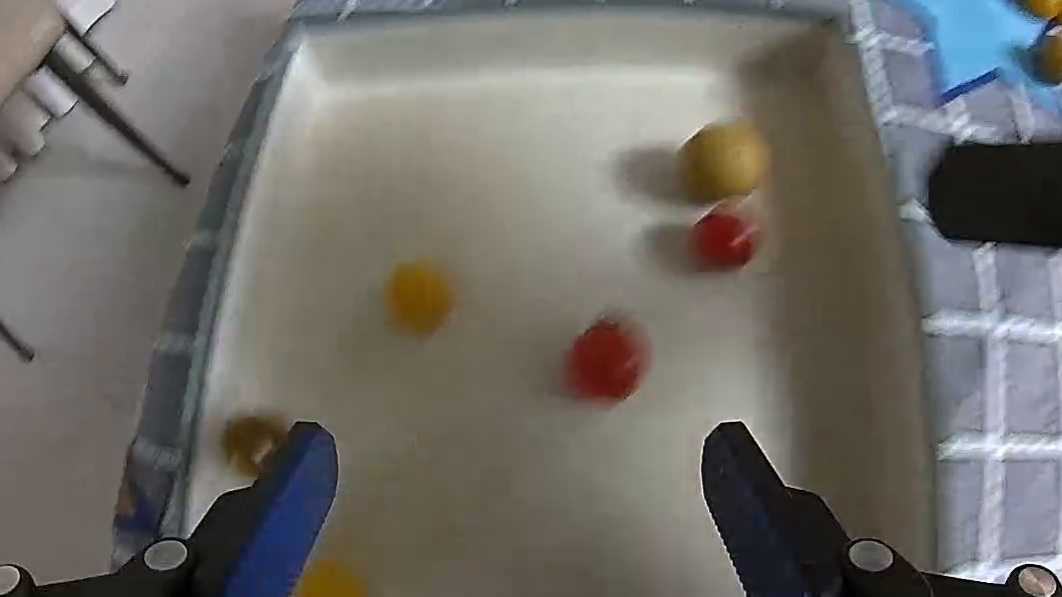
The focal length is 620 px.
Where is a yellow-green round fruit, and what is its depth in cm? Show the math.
Position in the image: (720, 159)
Edges: (717, 123), (733, 198)
Span in pixels = sqrt((733 - 717)^2 + (198 - 123)^2) = 77 px
Actual span: about 2.4 cm
Distance from the camera = focal length * actual span / span in pixels = 620 * 2.4 / 77 = 19.3 cm
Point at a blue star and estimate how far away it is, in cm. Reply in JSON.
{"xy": [982, 33], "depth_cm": 22.1}
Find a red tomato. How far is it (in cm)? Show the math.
Position in the image: (725, 240)
Edges: (725, 206), (725, 268)
Span in pixels = 268 - 206 = 62 px
Actual span: about 1.9 cm
Distance from the camera = focal length * actual span / span in pixels = 620 * 1.9 / 62 = 19.0 cm
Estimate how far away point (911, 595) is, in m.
0.059
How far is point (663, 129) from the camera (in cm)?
21.5
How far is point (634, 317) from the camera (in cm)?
18.8
